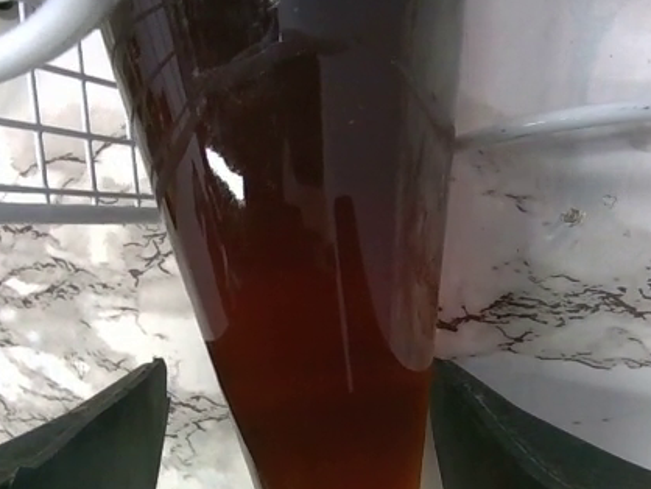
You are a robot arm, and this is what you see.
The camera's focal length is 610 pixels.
**Would the spot at (299,201) be more than 0.054 metres from the camera in this shot?**
Yes.

**Say the depth of the spot at (190,142). A rough figure will do.**
0.10 metres.

**I need to know: is the spot at (472,309) nearer the camera than the spot at (357,172) is?**
No.

**For the spot at (427,98) and the spot at (175,265), whose distance to the camera is larger?**
The spot at (175,265).

**Find the distance between the spot at (176,128) and the camera. A rough figure will do.**
0.10 metres.

